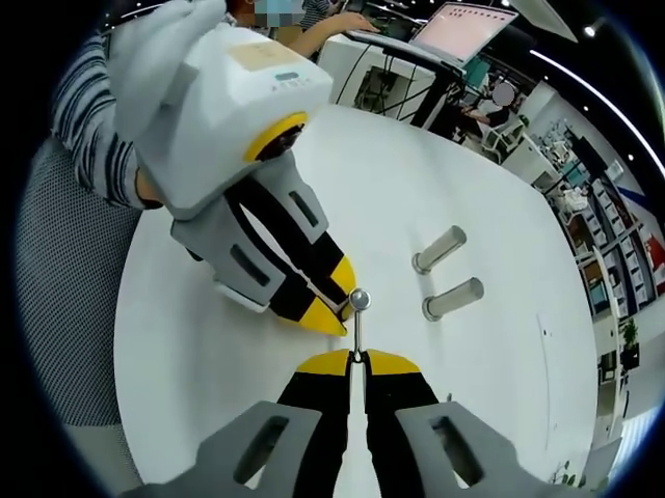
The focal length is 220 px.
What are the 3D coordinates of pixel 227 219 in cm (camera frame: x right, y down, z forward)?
(-5.7, -1.7, 9.4)

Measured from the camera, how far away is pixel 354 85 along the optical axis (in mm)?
1406

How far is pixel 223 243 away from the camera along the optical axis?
0.093 metres

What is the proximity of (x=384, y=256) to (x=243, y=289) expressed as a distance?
152 millimetres

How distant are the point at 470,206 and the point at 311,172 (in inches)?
10.48

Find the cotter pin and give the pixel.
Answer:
(357,332)

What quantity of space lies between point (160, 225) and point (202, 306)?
101mm

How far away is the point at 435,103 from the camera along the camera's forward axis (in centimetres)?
52.2

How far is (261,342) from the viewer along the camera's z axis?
0.149 m

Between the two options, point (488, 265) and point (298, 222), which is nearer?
point (298, 222)

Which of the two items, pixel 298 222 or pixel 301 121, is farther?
pixel 298 222

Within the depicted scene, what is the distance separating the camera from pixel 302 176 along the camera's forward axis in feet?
0.795

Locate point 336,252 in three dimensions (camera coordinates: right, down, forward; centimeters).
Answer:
(-0.7, -0.1, 14.7)

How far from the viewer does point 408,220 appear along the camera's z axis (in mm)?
260

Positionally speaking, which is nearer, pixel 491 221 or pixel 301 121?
pixel 301 121

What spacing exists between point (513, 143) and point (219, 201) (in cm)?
354.4

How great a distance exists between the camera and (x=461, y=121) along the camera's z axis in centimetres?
162.0

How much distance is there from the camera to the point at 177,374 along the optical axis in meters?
0.113
